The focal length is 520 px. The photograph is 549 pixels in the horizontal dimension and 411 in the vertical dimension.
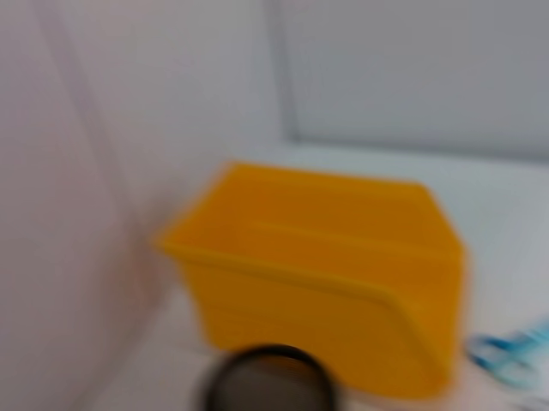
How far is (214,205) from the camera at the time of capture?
1.518 ft

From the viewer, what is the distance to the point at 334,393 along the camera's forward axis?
0.292 m

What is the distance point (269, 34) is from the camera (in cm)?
75.5

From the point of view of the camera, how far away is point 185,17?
0.552 meters

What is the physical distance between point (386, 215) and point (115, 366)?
268 mm

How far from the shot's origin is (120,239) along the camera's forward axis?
1.526ft

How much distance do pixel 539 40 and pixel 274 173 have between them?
1.297 feet

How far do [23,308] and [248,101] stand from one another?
417 millimetres

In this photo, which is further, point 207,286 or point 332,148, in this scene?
point 332,148

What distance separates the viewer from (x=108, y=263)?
45.2 centimetres

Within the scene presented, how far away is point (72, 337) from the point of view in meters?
0.419

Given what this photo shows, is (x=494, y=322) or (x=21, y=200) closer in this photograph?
(x=21, y=200)

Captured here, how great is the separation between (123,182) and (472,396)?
0.333m

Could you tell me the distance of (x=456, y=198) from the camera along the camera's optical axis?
611mm

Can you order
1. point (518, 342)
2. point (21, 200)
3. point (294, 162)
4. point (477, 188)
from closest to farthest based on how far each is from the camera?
point (21, 200), point (518, 342), point (477, 188), point (294, 162)

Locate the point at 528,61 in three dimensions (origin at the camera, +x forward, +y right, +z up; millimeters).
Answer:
(645, 317, 180)

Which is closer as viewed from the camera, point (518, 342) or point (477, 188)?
point (518, 342)

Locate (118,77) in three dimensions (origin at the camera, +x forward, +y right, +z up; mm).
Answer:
(455, -130, 113)

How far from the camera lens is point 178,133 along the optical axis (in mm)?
544

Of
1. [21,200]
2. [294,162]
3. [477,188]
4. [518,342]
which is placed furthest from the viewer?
[294,162]

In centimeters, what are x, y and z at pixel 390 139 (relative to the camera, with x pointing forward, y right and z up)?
(75.5, 17.5, 9.8)

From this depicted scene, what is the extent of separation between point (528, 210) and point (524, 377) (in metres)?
0.232

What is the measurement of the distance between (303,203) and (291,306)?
11.8cm
